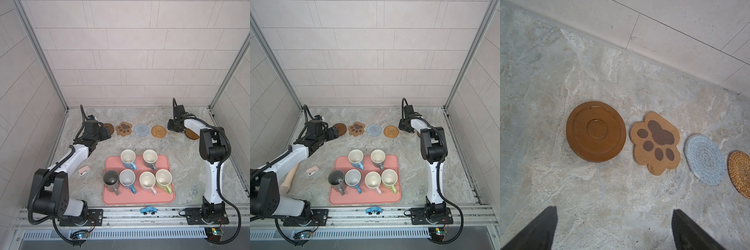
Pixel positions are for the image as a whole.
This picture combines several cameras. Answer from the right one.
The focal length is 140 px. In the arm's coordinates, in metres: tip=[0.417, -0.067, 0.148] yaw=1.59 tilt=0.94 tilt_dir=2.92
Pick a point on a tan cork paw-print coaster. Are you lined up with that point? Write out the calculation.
Tan cork paw-print coaster: at (655, 142)
Spot straight below the gripper: (588, 204)
Offset right in the image ≈ 0.127 m
Offset up in the image ≈ 0.105 m
Image right, in the arm's axes = (cos(yaw), sin(yaw)) = (cos(1.59), sin(1.59)) = (-0.019, 1.000)
Image up, in the arm's axes = (-sin(yaw), cos(yaw)) = (-1.000, -0.019)
Move = offset right * image right + offset up * image up = 0.127 * (-0.019, 1.000) + 0.105 * (-1.000, -0.019) = (-0.107, 0.125) m
New position = tip + move = (0.417, -0.067) + (-0.107, 0.125) = (0.310, 0.058) m
Length of the move = sqrt((-0.107)^2 + 0.125^2) = 0.165 m
Lined up (within 0.02 m)? 0.165 >= 0.02, so no
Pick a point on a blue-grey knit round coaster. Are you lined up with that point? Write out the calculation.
Blue-grey knit round coaster: at (704, 159)
Spot straight below the gripper: (588, 204)
Offset right in the image ≈ 0.249 m
Offset up in the image ≈ 0.081 m
Image right, in the arm's axes = (cos(yaw), sin(yaw)) = (cos(1.59), sin(1.59)) = (-0.019, 1.000)
Image up, in the arm's axes = (-sin(yaw), cos(yaw)) = (-1.000, -0.019)
Move = offset right * image right + offset up * image up = 0.249 * (-0.019, 1.000) + 0.081 * (-1.000, -0.019) = (-0.086, 0.247) m
New position = tip + move = (0.417, -0.067) + (-0.086, 0.247) = (0.331, 0.180) m
Length of the move = sqrt((-0.086)^2 + 0.247^2) = 0.262 m
Lined up (within 0.02 m)? 0.262 >= 0.02, so no
